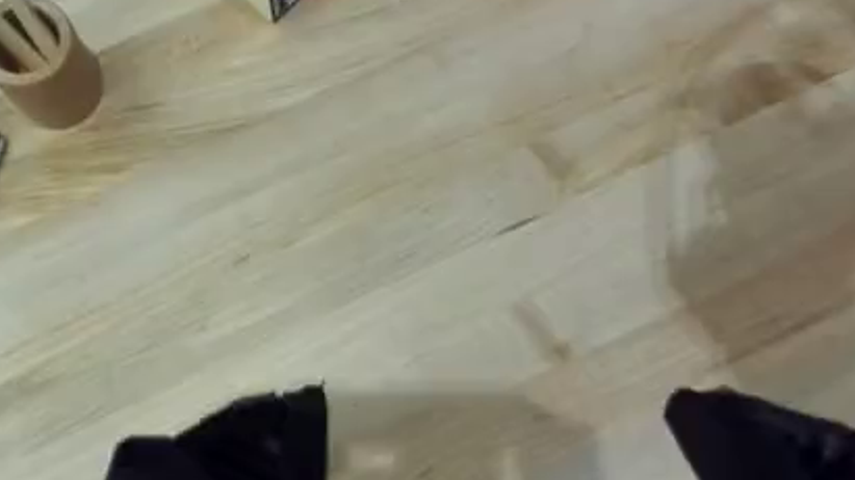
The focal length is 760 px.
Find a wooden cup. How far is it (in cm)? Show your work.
Location: (53, 92)
Endpoints: (9, 101), (81, 40)
Apparent span = √((81 − 9)² + (101 − 40)²) = 94 px
True span ≈ 5.7 cm
Depth = focal length × true span ÷ apparent span = 760 × 5.7 ÷ 94 = 46.1 cm
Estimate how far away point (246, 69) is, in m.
0.505
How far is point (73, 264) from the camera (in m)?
0.484
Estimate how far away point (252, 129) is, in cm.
49.7
